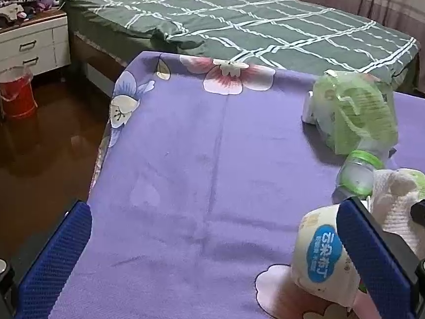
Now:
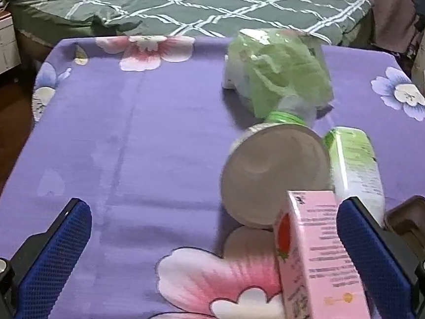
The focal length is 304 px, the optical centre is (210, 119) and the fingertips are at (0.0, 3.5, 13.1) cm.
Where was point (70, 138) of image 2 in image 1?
[161, 151]
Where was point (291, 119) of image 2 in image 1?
[371, 158]
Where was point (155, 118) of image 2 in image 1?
[243, 143]
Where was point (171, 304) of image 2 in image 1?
[269, 314]
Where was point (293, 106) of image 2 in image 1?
[369, 147]
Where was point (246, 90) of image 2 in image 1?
[329, 127]
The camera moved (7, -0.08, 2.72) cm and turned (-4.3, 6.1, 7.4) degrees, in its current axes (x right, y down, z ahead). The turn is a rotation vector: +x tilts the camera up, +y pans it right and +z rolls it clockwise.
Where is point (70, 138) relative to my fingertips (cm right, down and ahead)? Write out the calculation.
Same point in image 1: (161, 151)
Lens distortion: too large to triangulate
Depth ≈ 32.6 cm
Right of the camera ≈ -16.2 cm
Down from the camera ≈ 2.2 cm
From the fingertips = (right, down, depth) - fingertips = (-16.2, 2.2, 32.6) - (0.0, 3.5, 13.1) = (-16.2, -1.3, 19.5) cm
Would the fingertips close on that exact spot? no
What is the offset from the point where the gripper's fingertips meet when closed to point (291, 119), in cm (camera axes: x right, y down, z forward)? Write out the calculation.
Same point in image 1: (371, 158)
Lens distortion: too large to triangulate
Depth ≈ 29.6 cm
Right of the camera ≈ 8.1 cm
Down from the camera ≈ 0.0 cm
From the fingertips = (right, down, depth) - fingertips = (8.1, 0.0, 29.6) - (0.0, 3.5, 13.1) = (8.1, -3.5, 16.5) cm
Would the fingertips close on that exact spot? no
